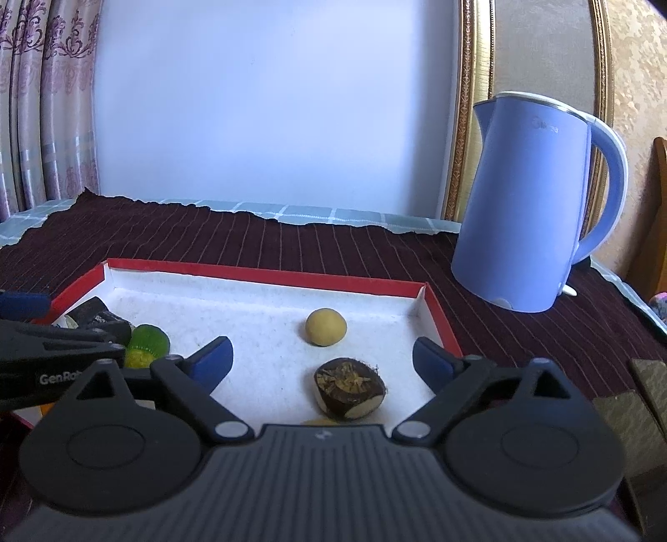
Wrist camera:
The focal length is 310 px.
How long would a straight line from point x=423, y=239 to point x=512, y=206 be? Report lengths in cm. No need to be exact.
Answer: 19 cm
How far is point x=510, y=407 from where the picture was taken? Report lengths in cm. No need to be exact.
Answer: 6 cm
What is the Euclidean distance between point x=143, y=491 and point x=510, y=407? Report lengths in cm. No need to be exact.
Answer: 8 cm
